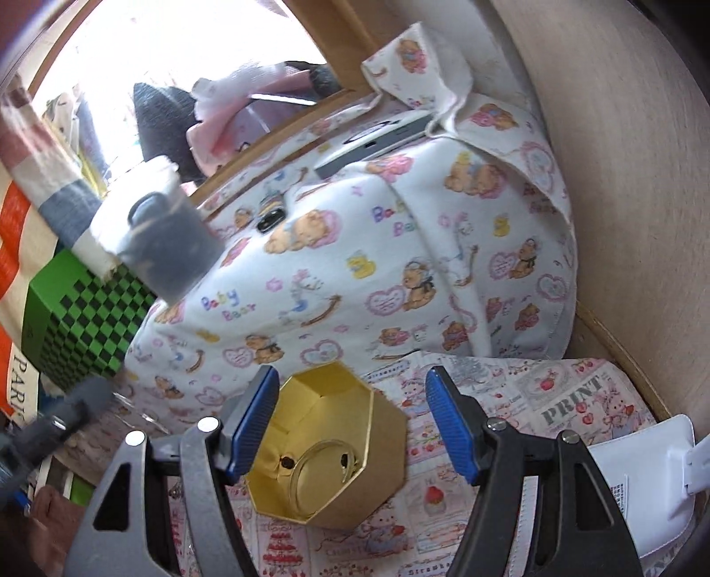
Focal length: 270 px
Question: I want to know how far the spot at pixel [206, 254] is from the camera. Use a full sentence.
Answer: The spot at pixel [206, 254] appears at a camera distance of 193mm.

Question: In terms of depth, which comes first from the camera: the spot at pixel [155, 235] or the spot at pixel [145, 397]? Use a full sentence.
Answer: In this photo, of the spot at pixel [155, 235] and the spot at pixel [145, 397], the one closer to the camera is the spot at pixel [155, 235].

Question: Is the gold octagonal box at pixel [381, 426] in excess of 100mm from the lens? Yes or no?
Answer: Yes

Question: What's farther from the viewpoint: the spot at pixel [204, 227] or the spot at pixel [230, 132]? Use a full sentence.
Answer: From the camera's viewpoint, the farther of the spot at pixel [204, 227] and the spot at pixel [230, 132] is the spot at pixel [230, 132].

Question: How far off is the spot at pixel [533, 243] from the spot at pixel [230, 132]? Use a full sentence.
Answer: A straight line from the spot at pixel [230, 132] to the spot at pixel [533, 243] would be 352mm long.

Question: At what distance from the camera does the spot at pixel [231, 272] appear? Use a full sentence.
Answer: Relative to the camera, the spot at pixel [231, 272] sits at a depth of 166mm.

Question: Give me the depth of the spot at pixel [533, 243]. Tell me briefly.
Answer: The spot at pixel [533, 243] is at a depth of 179mm.

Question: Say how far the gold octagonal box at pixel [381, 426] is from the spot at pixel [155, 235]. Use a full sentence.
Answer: A string stretched from the gold octagonal box at pixel [381, 426] to the spot at pixel [155, 235] would measure 203mm.

